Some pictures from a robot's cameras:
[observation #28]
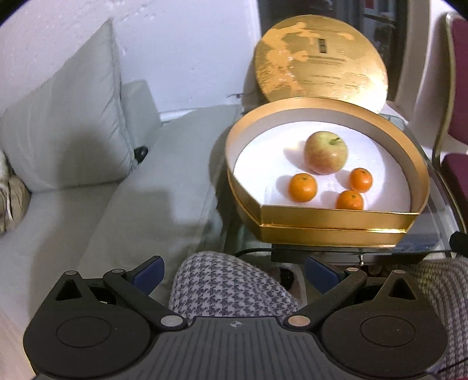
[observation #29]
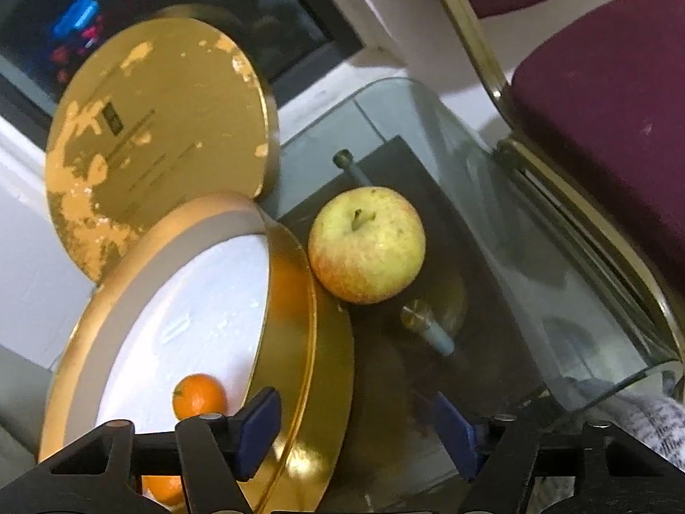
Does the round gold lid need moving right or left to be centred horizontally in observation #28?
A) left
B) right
A) left

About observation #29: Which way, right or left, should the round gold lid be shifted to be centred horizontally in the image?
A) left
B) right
B) right

